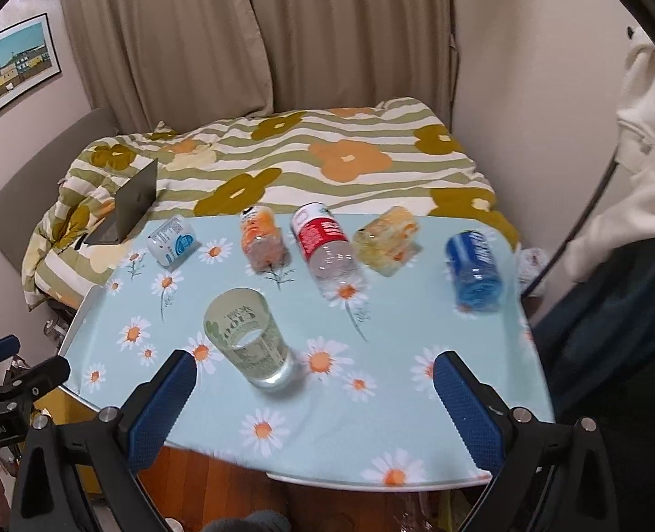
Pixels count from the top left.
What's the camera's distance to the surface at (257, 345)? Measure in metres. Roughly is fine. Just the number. 0.23
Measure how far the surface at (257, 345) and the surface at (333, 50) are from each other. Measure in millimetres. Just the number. 1553
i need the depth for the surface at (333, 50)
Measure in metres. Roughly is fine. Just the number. 1.18
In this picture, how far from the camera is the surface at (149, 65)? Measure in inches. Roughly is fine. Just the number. 44
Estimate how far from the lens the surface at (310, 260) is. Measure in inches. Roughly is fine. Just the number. 14
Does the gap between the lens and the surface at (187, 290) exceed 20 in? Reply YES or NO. NO
